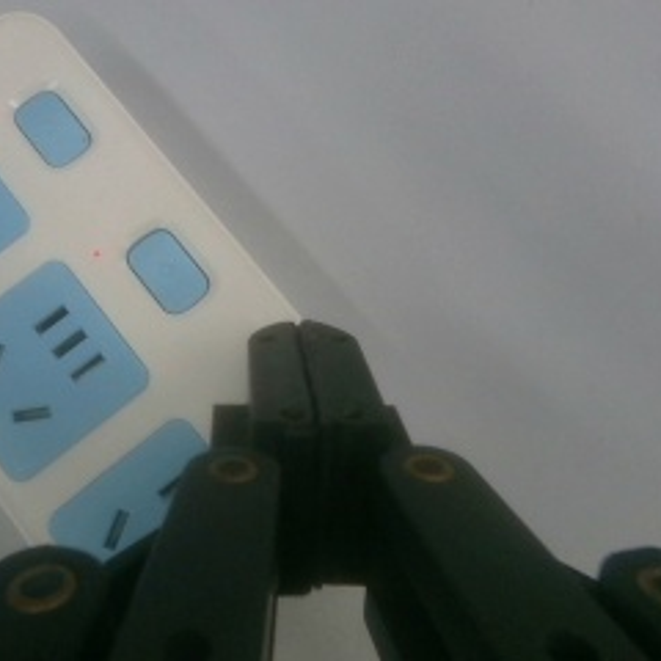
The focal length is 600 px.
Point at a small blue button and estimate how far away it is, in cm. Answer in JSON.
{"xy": [161, 263], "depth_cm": 12.6}
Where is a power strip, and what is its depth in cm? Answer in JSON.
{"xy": [64, 296], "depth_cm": 12.4}
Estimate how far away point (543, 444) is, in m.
0.150
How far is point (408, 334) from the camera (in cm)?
15.4
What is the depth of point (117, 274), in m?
0.125
